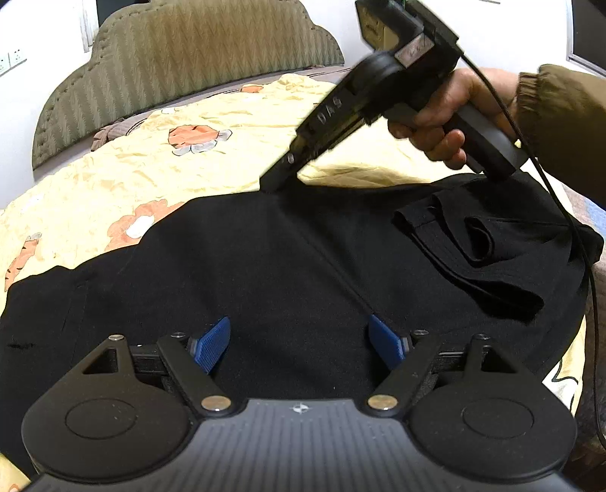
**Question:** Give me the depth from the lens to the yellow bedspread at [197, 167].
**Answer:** 339 mm

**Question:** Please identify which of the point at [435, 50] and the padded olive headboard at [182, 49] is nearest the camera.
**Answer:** the point at [435, 50]

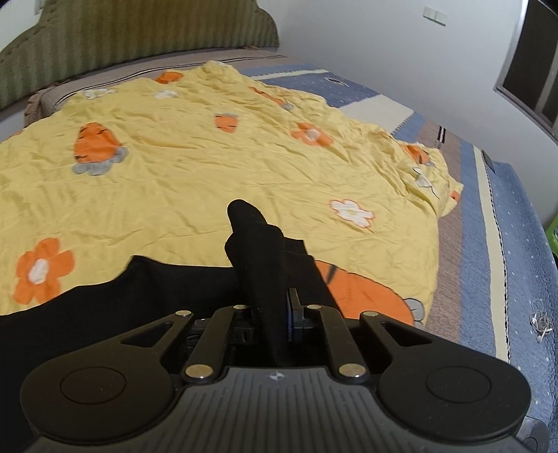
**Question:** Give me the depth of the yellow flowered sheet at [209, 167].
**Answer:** 378 mm

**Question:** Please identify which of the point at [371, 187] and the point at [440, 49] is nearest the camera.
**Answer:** the point at [371, 187]

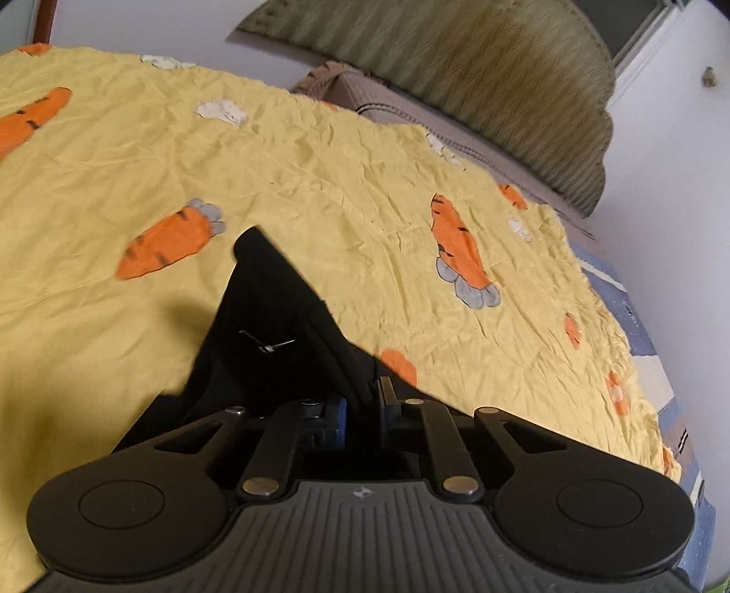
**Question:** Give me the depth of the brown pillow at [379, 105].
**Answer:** 778 mm

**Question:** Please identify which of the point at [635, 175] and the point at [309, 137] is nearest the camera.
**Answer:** the point at [309, 137]

